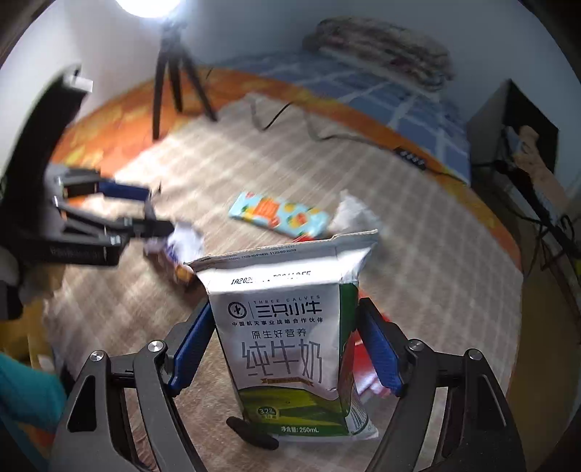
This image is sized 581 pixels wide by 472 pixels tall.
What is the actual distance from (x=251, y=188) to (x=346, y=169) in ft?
0.438

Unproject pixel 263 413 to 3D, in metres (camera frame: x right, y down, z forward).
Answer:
(-0.012, 0.092, 0.094)

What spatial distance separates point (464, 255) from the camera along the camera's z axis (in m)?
0.242

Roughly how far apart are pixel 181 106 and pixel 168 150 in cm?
14.5

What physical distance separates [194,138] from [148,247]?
0.197 m

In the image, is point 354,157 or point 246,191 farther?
point 354,157

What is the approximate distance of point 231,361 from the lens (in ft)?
0.316

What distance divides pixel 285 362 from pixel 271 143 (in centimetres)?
28.4

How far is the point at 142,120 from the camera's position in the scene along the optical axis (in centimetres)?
34.0

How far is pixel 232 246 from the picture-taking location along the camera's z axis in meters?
0.207

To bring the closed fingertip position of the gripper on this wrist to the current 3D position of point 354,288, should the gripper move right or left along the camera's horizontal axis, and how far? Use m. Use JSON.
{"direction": "right", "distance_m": 0.027}

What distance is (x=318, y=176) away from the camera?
0.272 m

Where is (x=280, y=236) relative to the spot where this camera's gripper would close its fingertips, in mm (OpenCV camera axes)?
(-6, -42, 90)

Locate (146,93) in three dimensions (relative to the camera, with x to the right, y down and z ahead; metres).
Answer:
(-0.386, -0.409, 0.427)

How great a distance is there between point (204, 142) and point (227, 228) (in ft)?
0.520

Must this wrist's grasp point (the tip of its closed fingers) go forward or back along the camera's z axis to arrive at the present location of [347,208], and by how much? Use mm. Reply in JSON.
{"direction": "forward", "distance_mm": 57}

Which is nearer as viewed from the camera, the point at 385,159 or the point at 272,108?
the point at 385,159

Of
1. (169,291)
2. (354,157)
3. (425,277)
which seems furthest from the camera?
(354,157)

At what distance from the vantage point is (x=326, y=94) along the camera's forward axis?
51.0 cm

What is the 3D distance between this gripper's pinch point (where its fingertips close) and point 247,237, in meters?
0.102

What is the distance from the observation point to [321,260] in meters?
0.095

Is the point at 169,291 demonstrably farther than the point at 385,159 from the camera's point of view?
No

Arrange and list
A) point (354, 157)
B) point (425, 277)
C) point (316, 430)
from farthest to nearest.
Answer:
point (354, 157), point (425, 277), point (316, 430)

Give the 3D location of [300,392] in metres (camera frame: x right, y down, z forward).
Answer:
(0.007, 0.073, 0.091)

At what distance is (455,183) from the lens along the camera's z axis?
0.345 m

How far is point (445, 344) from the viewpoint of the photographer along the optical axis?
0.178m

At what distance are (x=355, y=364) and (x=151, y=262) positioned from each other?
0.200 m
